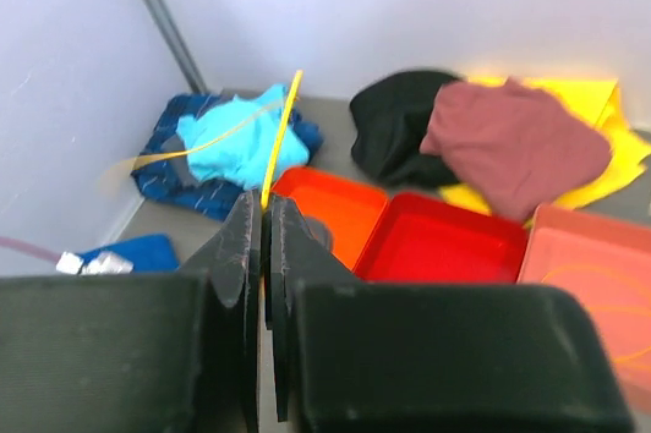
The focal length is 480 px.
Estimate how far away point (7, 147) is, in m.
0.732
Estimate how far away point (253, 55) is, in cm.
95.8
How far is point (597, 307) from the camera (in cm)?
57.6
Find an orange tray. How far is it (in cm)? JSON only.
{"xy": [348, 206], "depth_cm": 77.4}
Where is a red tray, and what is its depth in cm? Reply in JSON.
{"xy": [427, 239], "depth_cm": 69.7}
